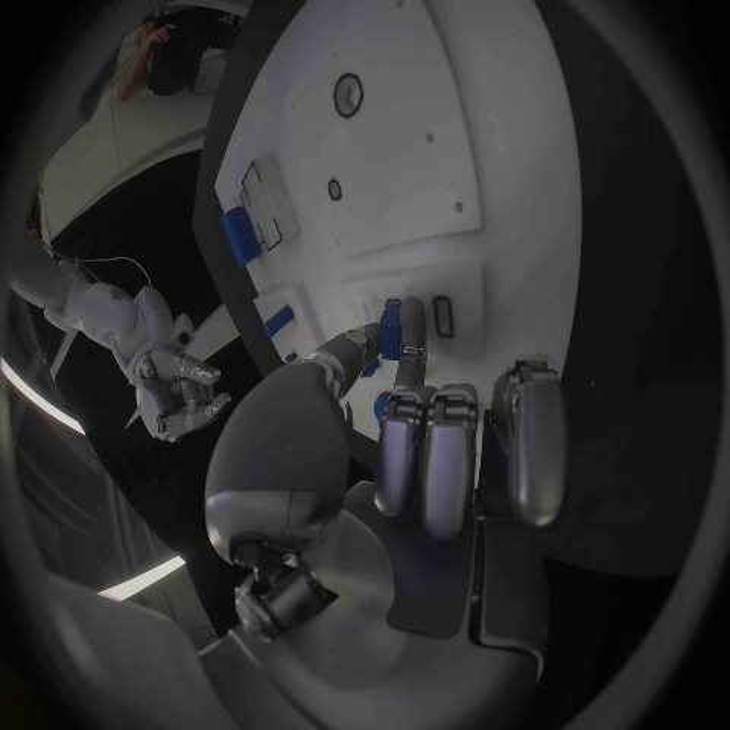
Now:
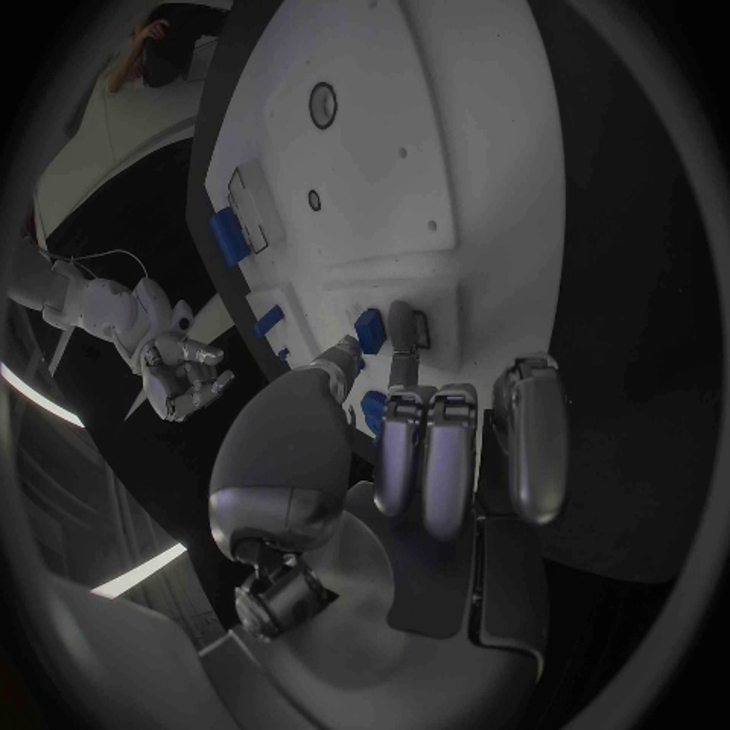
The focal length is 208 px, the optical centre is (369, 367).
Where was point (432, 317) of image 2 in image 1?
[457, 302]
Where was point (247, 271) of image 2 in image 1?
[255, 273]
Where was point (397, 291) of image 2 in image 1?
[419, 278]
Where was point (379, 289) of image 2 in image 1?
[400, 278]
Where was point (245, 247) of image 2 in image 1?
[256, 246]
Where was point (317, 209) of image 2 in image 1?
[337, 198]
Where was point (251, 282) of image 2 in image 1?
[260, 285]
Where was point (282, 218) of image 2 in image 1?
[296, 213]
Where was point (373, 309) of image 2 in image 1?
[392, 300]
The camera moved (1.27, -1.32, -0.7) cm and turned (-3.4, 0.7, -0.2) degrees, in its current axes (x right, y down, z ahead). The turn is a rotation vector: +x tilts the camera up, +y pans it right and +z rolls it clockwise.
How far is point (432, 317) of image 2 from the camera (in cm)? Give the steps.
In image 1: (457, 302)
Lens distortion: too large to triangulate
Depth ≈ 12.1 cm
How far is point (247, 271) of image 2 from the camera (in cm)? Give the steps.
In image 1: (255, 273)
Lens distortion: too large to triangulate
Depth ≈ 28.3 cm
